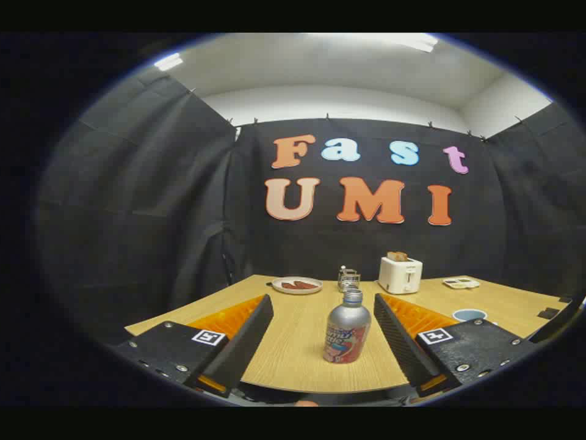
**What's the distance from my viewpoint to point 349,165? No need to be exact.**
0.97 m

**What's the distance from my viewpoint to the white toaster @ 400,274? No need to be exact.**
0.62 m

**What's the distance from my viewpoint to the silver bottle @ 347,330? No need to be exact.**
0.25 m

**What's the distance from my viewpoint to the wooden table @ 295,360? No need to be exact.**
0.28 m

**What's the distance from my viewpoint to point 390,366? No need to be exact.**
0.22 m

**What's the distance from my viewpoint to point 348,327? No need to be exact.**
0.25 m

